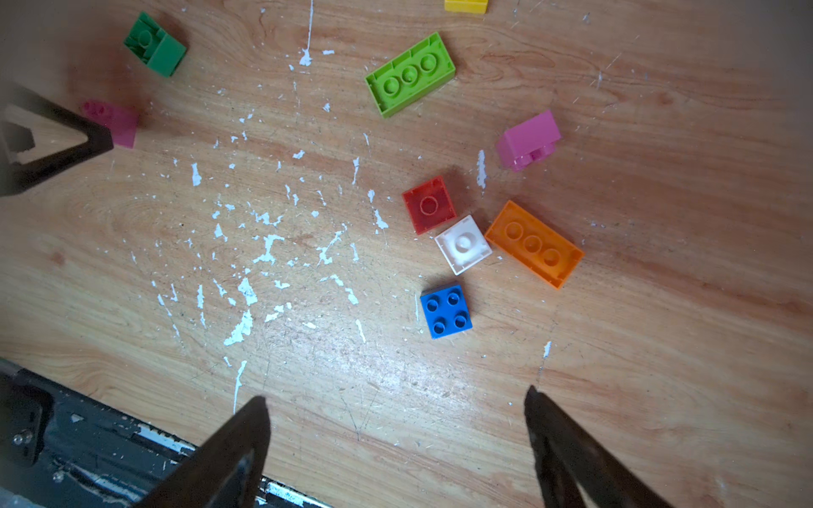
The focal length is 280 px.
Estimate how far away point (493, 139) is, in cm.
22.4
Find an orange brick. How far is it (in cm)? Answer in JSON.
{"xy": [518, 231], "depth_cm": 21.3}
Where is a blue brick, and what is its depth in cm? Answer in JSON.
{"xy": [444, 305], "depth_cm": 21.4}
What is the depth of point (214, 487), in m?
0.068
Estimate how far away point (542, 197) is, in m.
0.220
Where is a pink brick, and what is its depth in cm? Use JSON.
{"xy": [526, 142], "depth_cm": 19.1}
